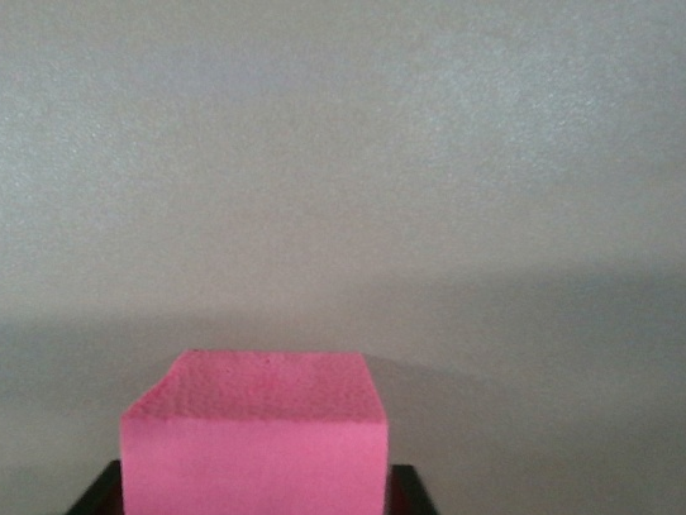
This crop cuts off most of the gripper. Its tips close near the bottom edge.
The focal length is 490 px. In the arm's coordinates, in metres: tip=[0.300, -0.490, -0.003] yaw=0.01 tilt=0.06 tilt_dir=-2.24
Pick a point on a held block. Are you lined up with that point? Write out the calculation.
Held block: at (252, 470)
Where the gripper would land: (263, 494)
Error right in the image: about 0.003 m
Error up in the image: about 0.033 m
Image right, in the arm's axes = (cos(yaw), sin(yaw)) = (cos(0.01), sin(0.01)) = (1.000, 0.010)
Image up, in the arm's axes = (-sin(yaw), cos(yaw)) = (-0.010, 1.000)
Move = error right * image right + error up * image up = 0.003 * (1.000, 0.010) + 0.033 * (-0.010, 1.000) = (0.003, 0.033) m
Goal = tip + move = (0.300, -0.490) + (0.003, 0.033) = (0.303, -0.457) m
Distance to move = sqrt(0.003^2 + 0.033^2) = 0.033 m
Lined up (within 0.02 m)? 0.033 >= 0.02, so no
